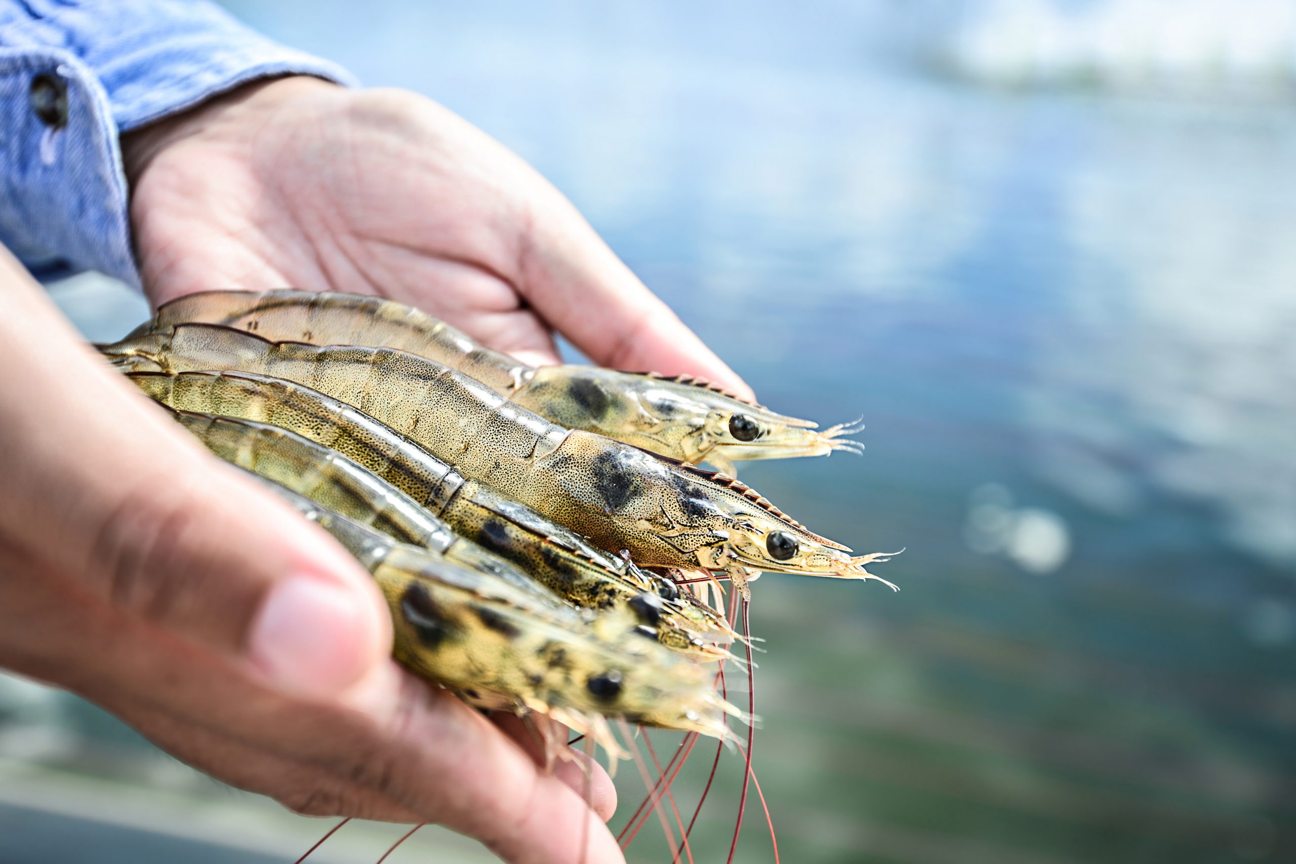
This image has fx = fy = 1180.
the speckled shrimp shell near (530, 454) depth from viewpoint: 21 centimetres.
